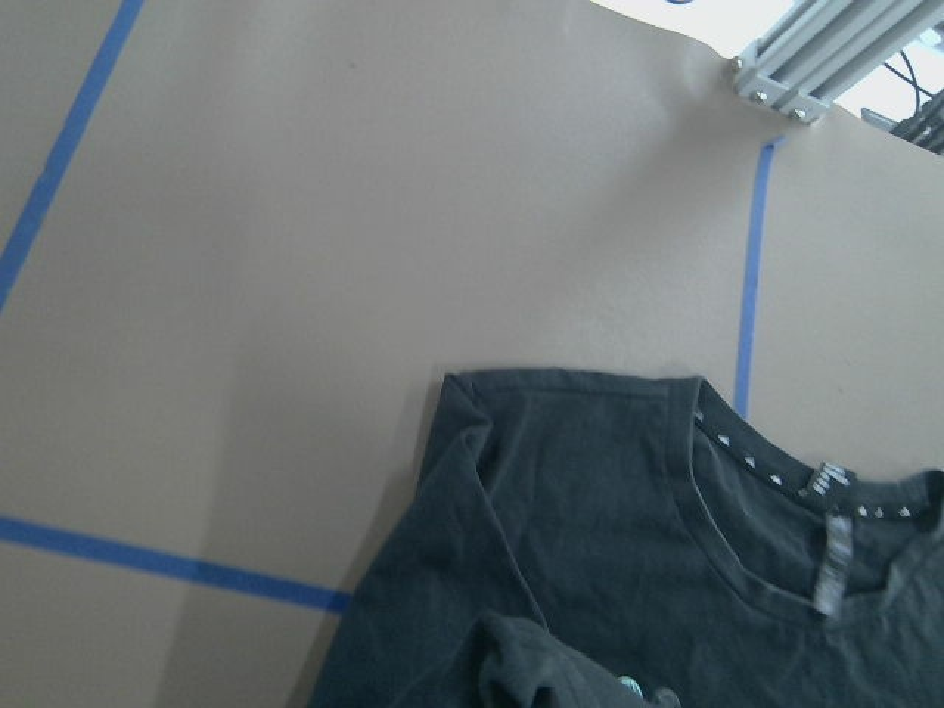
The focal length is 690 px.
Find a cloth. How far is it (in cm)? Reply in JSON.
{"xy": [608, 509], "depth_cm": 37.6}
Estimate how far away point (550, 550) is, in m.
0.362
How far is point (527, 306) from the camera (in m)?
0.396
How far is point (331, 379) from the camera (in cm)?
35.3
